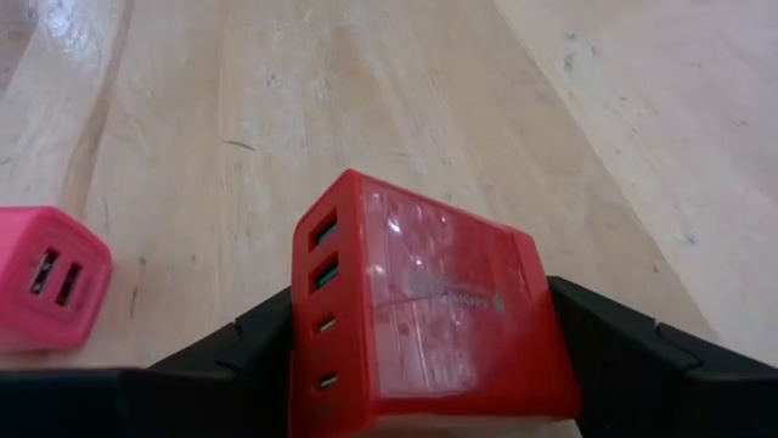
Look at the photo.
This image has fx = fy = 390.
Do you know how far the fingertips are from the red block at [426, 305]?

37 mm.

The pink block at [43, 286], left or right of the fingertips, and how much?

Left 97 mm.

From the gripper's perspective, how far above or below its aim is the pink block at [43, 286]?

Up 7 mm.

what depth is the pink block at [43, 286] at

97 mm.

